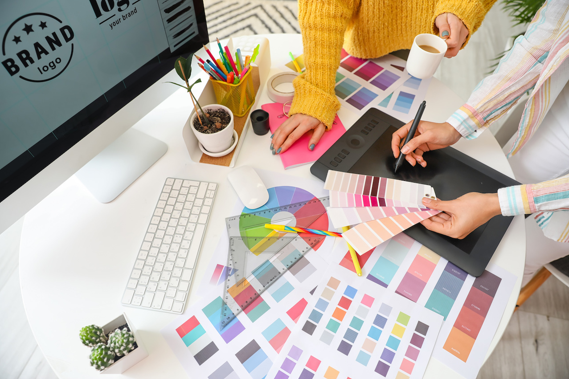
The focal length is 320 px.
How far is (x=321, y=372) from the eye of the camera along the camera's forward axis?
1.91ft

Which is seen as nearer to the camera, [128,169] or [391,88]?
[128,169]

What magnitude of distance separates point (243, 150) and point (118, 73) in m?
0.35

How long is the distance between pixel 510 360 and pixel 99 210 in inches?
60.2

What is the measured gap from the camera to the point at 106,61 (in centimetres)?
66

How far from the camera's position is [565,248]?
91 cm

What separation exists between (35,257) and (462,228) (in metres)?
0.96

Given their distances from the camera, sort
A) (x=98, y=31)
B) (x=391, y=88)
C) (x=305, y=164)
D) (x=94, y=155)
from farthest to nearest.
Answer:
(x=391, y=88) → (x=305, y=164) → (x=94, y=155) → (x=98, y=31)

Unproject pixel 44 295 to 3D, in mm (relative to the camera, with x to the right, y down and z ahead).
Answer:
(-514, 229, 683)

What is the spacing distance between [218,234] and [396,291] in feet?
1.36

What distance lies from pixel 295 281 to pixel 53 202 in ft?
2.16

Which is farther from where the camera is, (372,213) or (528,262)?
(528,262)

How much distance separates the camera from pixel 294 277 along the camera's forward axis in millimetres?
691

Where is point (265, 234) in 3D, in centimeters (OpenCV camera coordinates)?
(-4, 10, 75)

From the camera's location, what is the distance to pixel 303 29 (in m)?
0.98

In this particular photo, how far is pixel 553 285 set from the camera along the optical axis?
1.38m

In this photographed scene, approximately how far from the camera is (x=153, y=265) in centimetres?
71

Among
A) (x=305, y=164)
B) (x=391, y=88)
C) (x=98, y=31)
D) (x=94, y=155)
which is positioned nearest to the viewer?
(x=98, y=31)

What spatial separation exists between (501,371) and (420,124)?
1.03m

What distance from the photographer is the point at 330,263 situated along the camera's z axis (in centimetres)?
70

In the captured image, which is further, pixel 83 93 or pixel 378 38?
pixel 378 38

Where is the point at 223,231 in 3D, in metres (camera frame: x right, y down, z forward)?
(-0.14, 0.10, 0.76)

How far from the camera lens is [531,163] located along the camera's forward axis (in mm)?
958
